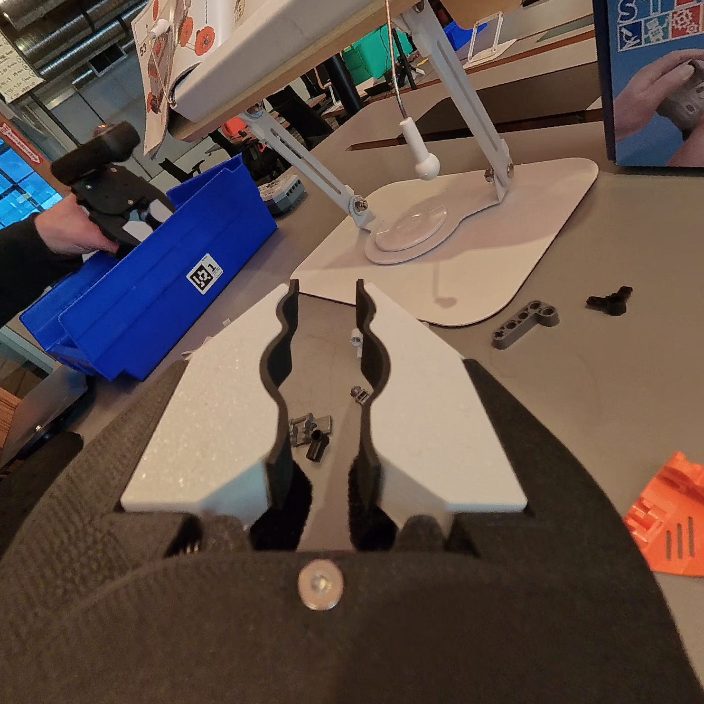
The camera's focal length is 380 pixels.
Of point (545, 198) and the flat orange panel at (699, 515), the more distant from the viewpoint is point (545, 198).
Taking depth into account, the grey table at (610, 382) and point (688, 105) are 15.3 cm apart.
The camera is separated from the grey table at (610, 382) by 16.7 cm.
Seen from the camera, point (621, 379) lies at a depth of 16.6 cm.
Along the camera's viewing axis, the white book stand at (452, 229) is 28.2 cm out.
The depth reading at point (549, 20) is 161.5 cm.
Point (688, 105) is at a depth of 19.4 cm.
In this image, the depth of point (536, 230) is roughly 24.5 cm.
